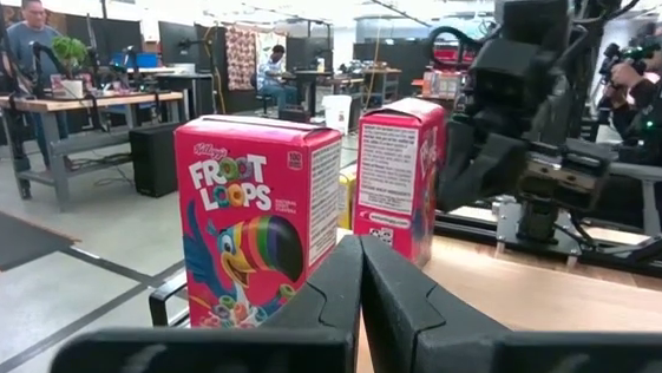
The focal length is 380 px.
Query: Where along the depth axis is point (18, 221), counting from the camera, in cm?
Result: approximately 260.8 cm
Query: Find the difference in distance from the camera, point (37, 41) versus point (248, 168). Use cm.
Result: approximately 275.0 cm
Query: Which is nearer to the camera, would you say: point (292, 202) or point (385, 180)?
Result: point (292, 202)
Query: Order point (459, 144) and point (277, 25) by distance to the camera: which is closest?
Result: point (459, 144)
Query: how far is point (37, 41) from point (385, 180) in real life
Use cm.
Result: approximately 371.4 cm
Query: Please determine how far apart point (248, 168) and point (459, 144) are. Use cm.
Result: approximately 21.8 cm
